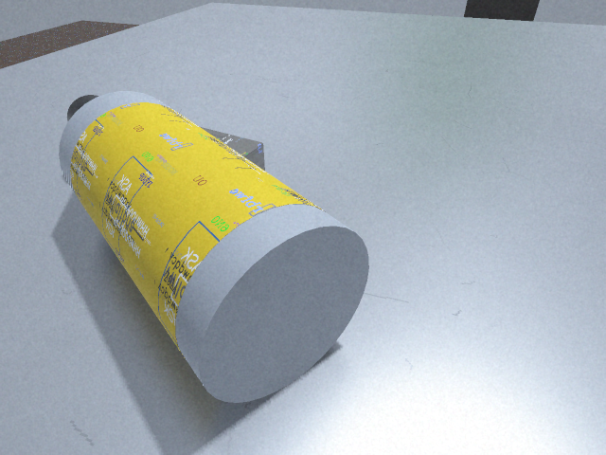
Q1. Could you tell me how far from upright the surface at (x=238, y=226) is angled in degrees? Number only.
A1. 73

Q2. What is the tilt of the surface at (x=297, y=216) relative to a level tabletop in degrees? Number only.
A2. 13

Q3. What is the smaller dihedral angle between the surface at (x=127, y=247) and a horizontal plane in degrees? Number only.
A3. 72

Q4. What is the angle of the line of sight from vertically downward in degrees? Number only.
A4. 53

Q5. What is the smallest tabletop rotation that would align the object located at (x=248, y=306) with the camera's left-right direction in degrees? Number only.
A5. 51

